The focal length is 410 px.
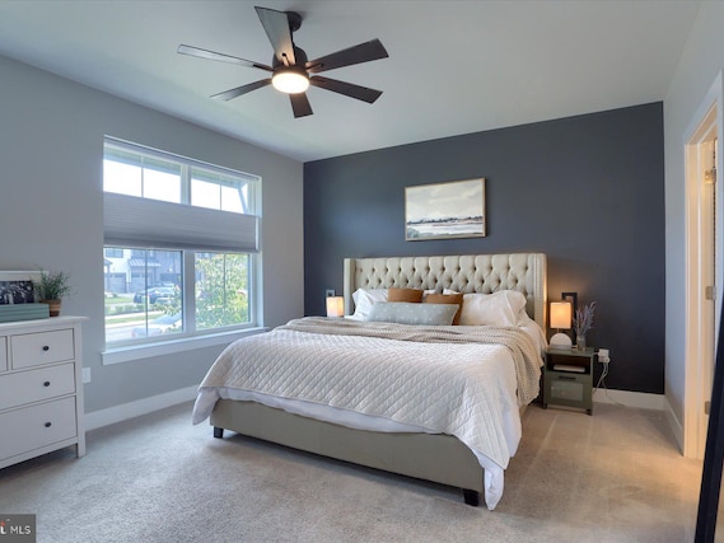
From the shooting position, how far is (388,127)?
4.20 meters

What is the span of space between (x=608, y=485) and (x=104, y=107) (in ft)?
14.6

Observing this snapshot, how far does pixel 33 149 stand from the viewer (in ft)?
9.55

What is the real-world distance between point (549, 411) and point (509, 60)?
285cm

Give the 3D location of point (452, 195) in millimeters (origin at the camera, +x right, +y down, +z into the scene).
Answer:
(987, -837, 4507)

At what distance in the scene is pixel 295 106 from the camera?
2.76 meters

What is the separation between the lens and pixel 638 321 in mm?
3712

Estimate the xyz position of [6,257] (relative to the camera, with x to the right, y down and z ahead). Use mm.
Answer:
(-2426, -96, 2754)

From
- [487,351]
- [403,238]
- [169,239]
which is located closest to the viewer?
[487,351]

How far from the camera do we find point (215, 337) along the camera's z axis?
14.0 ft

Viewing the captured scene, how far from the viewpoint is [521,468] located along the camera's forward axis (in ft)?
8.32

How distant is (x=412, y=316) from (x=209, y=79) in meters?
2.54

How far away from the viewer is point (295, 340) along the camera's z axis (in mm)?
2896

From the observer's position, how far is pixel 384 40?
2.60 metres

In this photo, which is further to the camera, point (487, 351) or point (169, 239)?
point (169, 239)

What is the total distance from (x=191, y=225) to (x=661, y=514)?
407 centimetres

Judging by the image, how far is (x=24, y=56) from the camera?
2762 mm

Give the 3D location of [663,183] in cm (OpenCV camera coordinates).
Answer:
(262, -76, 360)

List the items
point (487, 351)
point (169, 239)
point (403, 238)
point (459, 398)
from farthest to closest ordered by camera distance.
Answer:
point (403, 238) → point (169, 239) → point (487, 351) → point (459, 398)

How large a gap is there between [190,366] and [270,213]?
198 centimetres

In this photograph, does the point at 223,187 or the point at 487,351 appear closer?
the point at 487,351

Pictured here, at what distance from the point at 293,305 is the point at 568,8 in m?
4.09

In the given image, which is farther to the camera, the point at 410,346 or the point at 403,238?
the point at 403,238
